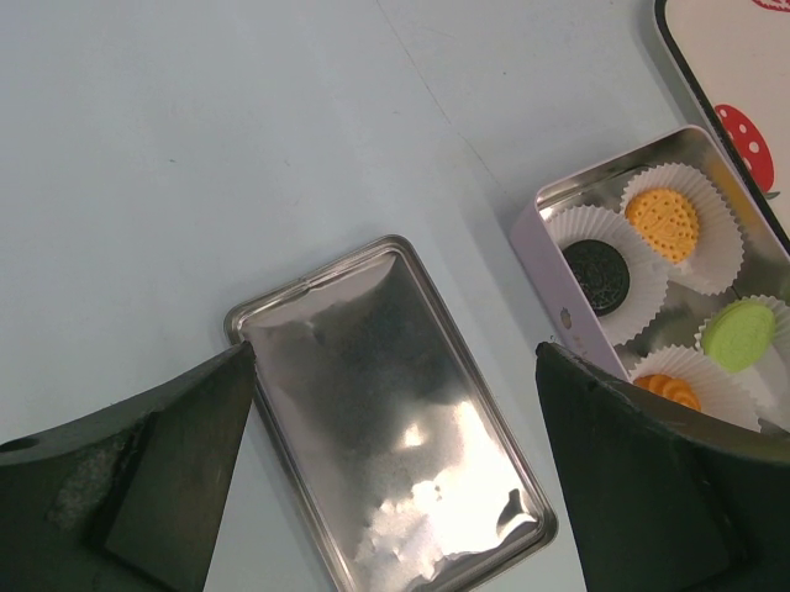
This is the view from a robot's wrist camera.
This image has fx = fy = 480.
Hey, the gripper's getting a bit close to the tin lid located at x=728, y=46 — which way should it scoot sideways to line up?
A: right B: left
A
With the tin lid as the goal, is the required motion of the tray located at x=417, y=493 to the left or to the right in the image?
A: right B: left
A
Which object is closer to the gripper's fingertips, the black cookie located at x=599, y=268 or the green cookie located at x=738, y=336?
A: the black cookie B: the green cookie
A
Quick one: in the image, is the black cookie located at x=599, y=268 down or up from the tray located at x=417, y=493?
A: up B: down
A
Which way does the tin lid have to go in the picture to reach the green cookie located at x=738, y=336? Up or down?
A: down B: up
A
